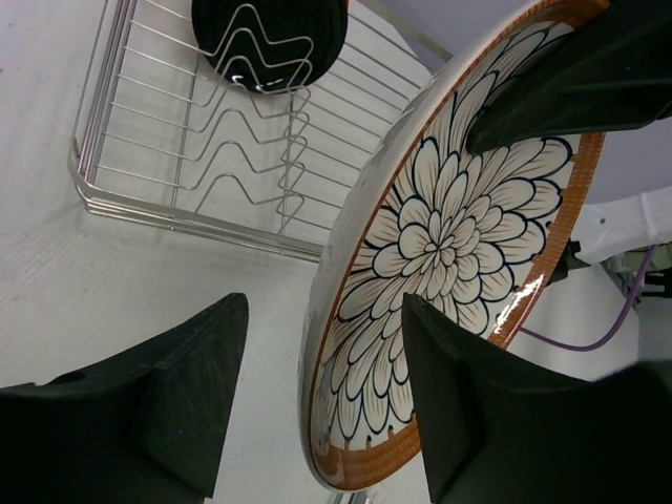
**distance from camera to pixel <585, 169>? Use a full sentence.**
Along the camera's viewing axis, pixel <585, 169> is 0.198 metres out.

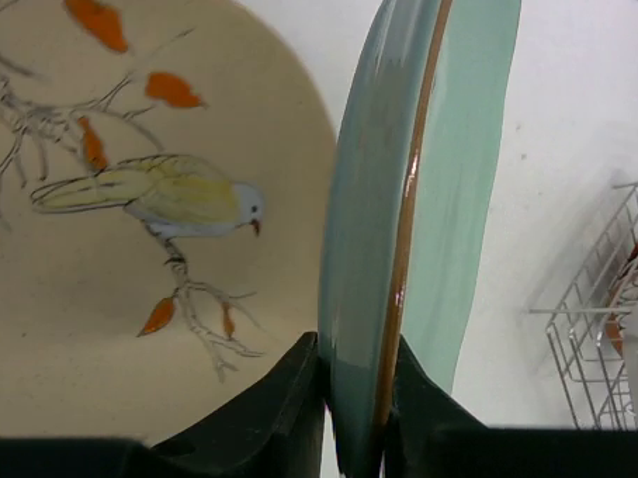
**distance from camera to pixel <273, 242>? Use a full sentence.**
Along the camera's viewing axis, pixel <273, 242> is 0.286 metres out.

